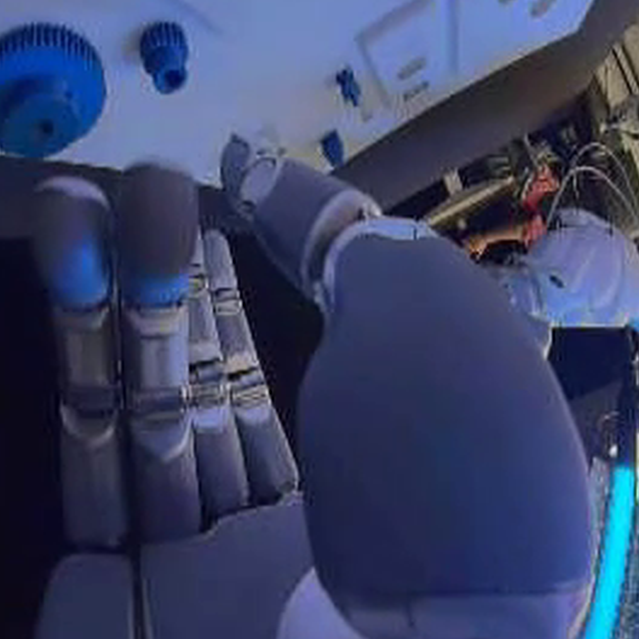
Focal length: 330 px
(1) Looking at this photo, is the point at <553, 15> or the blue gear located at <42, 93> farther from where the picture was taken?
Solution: the point at <553, 15>
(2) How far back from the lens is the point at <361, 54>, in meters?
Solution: 0.190 m
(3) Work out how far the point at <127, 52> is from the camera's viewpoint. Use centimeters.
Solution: 11.1 cm
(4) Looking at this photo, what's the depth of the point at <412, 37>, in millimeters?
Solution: 180 mm
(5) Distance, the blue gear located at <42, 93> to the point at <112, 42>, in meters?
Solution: 0.036 m
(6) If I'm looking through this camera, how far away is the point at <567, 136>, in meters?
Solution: 0.544 m
